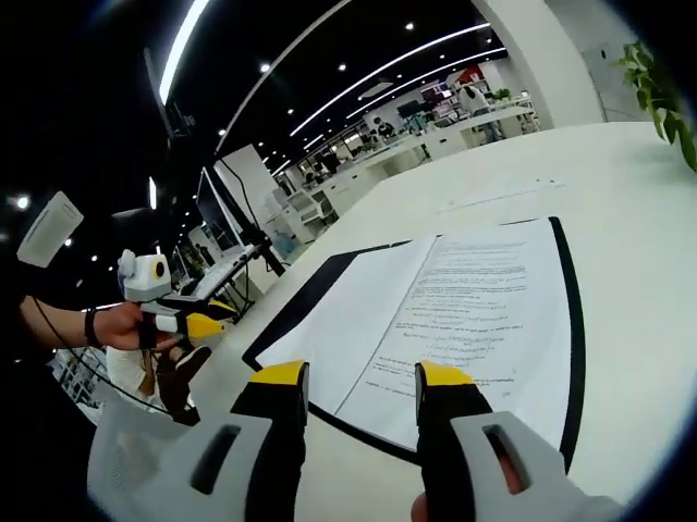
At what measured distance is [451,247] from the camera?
0.31m

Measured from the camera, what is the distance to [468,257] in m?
0.27

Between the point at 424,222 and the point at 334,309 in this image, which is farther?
the point at 424,222

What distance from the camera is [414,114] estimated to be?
4.55 metres

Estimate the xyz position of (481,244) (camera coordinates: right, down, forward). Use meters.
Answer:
(0.166, -0.029, 0.274)

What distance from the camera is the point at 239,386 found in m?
0.30

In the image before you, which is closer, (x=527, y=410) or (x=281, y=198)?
(x=527, y=410)

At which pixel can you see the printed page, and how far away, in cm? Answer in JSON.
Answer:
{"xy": [479, 317], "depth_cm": 18.9}

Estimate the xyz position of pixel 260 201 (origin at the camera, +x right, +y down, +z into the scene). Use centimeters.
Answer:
(-192.6, -129.4, 422.4)

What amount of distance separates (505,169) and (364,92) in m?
6.03

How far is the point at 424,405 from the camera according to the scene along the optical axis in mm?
75

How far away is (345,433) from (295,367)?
0.13 metres

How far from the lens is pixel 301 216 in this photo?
3462 mm

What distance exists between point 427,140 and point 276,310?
2.24 meters

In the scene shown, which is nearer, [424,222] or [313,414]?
[313,414]

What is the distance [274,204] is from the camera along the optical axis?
3898mm

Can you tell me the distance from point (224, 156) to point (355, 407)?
17.725 feet

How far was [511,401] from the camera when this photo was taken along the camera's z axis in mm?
109
